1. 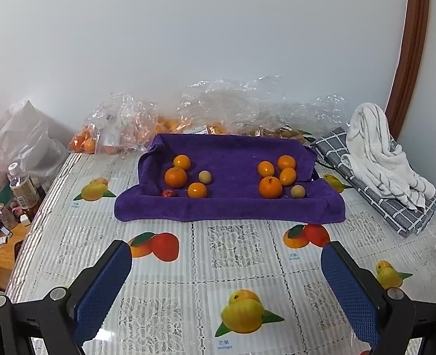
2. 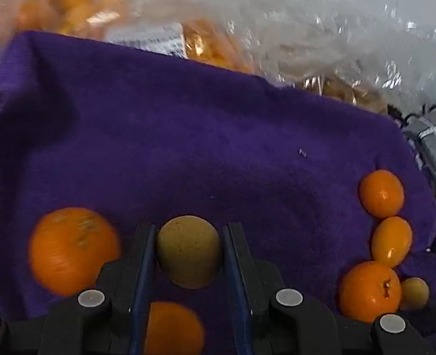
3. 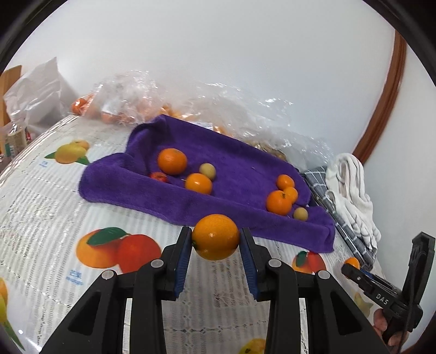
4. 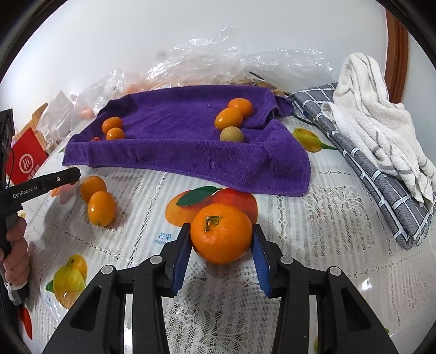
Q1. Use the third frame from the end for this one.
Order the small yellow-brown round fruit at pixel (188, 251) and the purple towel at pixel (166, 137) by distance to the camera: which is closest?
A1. the small yellow-brown round fruit

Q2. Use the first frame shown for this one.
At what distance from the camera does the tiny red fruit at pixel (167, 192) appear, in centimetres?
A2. approx. 39.8 centimetres

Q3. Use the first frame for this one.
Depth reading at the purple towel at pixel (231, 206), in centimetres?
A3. approx. 37.5 centimetres

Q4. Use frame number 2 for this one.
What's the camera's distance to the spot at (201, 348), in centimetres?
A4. approx. 13.8 centimetres

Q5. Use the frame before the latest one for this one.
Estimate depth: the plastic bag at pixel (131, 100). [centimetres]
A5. approx. 26.8 centimetres

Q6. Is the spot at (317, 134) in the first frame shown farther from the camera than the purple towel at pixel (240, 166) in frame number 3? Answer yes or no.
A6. yes

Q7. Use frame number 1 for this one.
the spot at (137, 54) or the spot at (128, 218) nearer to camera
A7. the spot at (128, 218)

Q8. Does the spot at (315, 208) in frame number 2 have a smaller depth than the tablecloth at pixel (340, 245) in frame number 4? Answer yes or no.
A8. no

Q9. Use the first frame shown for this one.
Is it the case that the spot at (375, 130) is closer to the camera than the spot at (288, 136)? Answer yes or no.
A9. yes

